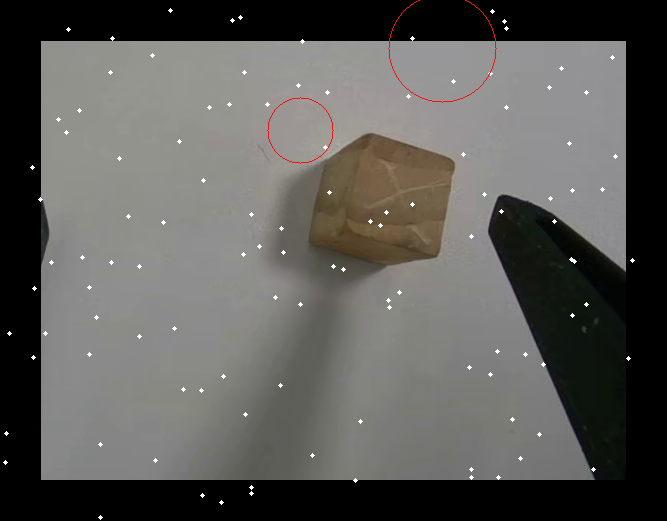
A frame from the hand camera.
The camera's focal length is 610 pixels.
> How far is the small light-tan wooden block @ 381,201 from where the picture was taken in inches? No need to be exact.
6 inches
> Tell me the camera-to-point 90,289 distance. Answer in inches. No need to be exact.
6 inches
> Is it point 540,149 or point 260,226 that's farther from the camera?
Point 540,149
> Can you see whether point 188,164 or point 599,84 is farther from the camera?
Point 599,84
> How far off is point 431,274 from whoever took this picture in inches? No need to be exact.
7 inches
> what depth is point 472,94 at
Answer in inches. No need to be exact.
8 inches
